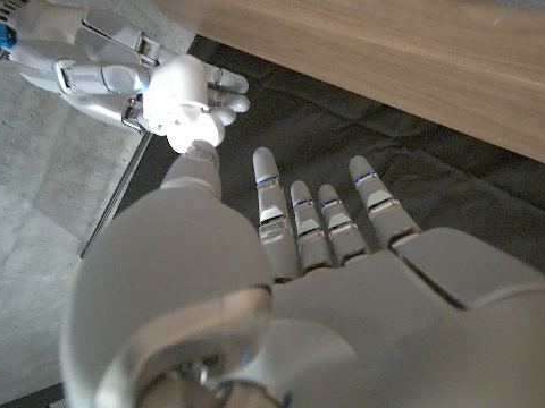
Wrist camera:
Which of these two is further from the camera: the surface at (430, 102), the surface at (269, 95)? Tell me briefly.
Farther: the surface at (269, 95)
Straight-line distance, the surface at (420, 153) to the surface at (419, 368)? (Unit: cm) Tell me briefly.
Somewhere around 49.2 centimeters.
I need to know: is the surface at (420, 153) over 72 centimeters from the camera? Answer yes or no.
No.
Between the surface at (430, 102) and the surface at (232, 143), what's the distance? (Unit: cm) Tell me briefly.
Somewhere around 44.8 centimeters.
